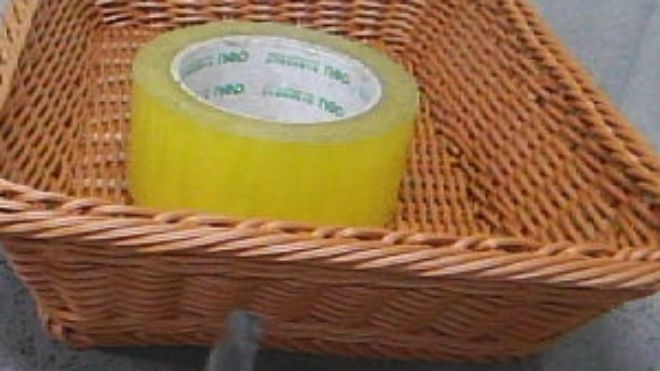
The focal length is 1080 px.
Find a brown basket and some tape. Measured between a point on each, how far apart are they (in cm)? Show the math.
Brown basket: pixel (559, 224), depth ≈ 40.8 cm
Tape: pixel (272, 126), depth ≈ 37.9 cm
Gap across the image ≈ 11.5 cm
Depth gap = 40.8 − 37.9 = 2.9 cm
Distance = √(gap across the image² + depth gap²) = √(11.5² + 2.9²) = 11.9 cm
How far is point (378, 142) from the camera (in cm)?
38.5
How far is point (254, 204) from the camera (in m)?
0.381
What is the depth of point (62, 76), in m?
0.485
